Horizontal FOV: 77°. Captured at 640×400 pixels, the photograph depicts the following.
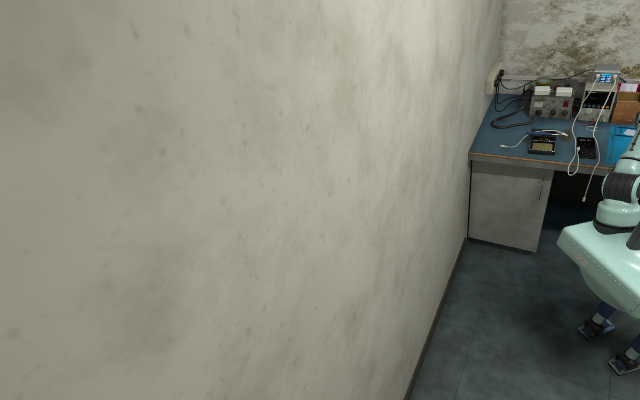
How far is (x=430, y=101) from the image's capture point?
133.7cm

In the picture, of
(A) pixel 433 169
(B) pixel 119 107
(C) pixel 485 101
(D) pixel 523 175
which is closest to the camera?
(B) pixel 119 107

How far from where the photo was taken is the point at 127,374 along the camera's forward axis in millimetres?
487

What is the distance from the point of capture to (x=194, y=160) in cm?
51.3

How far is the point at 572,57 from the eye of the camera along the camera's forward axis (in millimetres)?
2100

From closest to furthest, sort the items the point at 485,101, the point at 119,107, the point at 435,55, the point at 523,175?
the point at 119,107, the point at 435,55, the point at 523,175, the point at 485,101

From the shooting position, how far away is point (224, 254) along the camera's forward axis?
1.959 feet

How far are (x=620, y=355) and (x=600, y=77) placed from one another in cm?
131.2

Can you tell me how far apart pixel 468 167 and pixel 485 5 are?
0.793 m

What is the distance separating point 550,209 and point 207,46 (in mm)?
2731

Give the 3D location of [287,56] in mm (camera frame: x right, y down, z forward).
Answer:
(-52, -228, 636)

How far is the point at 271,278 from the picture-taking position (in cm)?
71.8

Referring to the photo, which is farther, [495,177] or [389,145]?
[495,177]

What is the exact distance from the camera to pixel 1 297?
0.354 m

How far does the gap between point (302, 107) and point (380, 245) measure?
607 mm

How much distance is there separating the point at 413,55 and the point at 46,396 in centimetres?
107.8

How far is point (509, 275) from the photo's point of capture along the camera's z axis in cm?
234.1

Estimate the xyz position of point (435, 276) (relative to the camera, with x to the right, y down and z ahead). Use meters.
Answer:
(0.567, 0.376, 1.961)

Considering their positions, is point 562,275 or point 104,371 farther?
point 562,275

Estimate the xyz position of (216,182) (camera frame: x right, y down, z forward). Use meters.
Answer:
(-0.144, -0.024, 0.554)

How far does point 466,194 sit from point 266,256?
1.829 metres

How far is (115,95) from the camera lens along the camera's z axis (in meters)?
0.407
